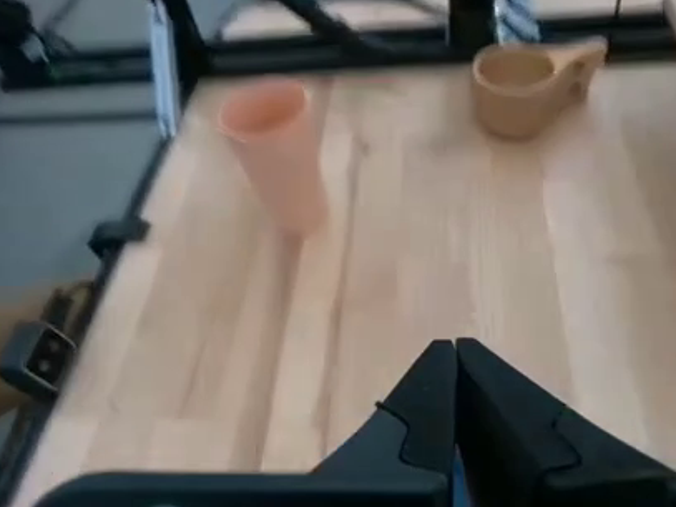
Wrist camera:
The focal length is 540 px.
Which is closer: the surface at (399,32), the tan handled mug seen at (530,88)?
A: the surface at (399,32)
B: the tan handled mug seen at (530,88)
B
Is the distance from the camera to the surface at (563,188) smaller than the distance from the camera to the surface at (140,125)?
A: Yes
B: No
A
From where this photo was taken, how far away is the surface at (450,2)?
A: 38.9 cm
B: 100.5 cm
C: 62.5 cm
C
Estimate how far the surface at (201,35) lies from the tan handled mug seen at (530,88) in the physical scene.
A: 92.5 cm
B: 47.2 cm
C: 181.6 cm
B
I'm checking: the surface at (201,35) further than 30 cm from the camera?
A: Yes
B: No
A
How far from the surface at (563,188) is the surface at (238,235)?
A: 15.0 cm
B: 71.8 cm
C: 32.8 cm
C
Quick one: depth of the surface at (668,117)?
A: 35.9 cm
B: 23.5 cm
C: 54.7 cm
C
